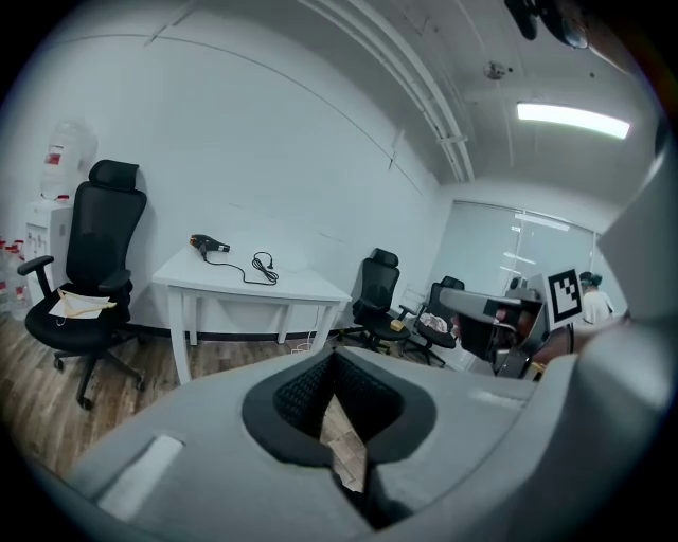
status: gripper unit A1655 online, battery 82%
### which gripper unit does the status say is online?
unit A1655

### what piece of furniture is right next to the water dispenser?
a black office chair with a headrest is next to the water dispenser.

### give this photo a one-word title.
office

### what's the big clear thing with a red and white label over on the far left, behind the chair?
it's a large water bottle sitting on a dispenser.

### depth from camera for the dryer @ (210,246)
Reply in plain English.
The camera is 0.79 m from the dryer @ (210,246).

